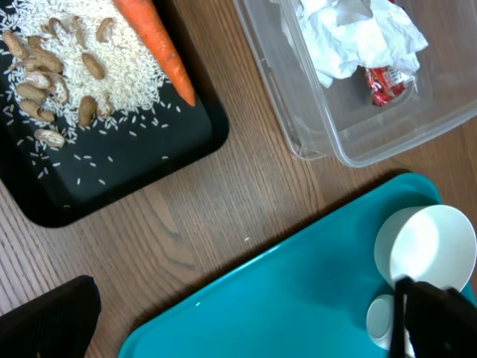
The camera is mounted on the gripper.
Q1. With the camera held level facing north, which way from centre lies the black tray at 151,154, east or west?
A1. west

Q2. To tow the black tray at 151,154 toward the nearer side edge of the picture, do you pull it left?
A2. yes

Q3. Reading the camera's view from left to right, is the gripper reached after the white cup at 425,247?
A3. no

Q4. If a robot asked for the rightmost of the carrot at 151,29 and the white cup at 425,247 picked the carrot at 151,29, did it make a mistake?
A4. yes

